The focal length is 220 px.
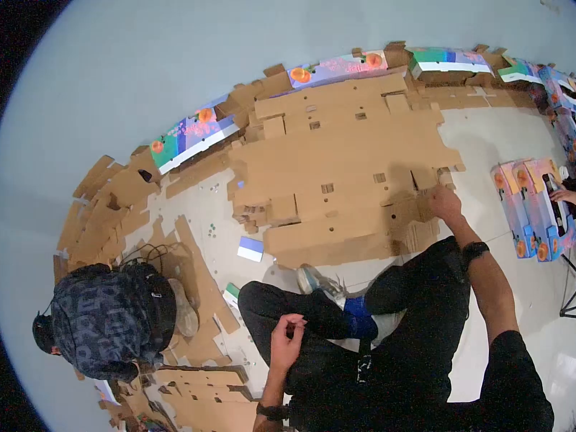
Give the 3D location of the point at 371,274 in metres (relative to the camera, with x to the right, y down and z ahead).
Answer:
(0.290, 0.205, 0.722)

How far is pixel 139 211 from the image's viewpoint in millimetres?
1174

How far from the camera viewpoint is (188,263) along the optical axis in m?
0.964

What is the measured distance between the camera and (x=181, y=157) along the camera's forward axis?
3.038ft

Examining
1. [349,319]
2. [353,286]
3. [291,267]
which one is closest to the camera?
[349,319]

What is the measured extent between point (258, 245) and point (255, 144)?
0.397 meters

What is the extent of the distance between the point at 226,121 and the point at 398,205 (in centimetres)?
77.2

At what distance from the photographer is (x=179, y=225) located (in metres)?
1.041

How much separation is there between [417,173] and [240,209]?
25.10 inches

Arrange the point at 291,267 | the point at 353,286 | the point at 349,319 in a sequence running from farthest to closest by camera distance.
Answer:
the point at 291,267, the point at 353,286, the point at 349,319

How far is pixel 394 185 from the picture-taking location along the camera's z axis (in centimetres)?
65.8

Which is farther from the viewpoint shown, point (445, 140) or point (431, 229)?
point (445, 140)

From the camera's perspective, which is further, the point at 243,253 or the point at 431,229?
the point at 243,253

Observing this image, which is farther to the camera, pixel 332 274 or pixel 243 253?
pixel 243 253

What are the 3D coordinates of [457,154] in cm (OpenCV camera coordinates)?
(64.7, -25.6, 65.1)

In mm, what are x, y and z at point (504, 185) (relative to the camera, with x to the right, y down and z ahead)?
(861, -145, 567)

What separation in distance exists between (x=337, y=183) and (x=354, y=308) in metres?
0.412

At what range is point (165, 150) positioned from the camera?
910mm

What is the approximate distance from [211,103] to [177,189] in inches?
19.87

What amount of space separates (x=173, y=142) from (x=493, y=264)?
119.8 centimetres

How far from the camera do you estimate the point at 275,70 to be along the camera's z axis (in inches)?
28.33

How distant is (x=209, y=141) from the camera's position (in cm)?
89.0

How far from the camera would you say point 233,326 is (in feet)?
2.742
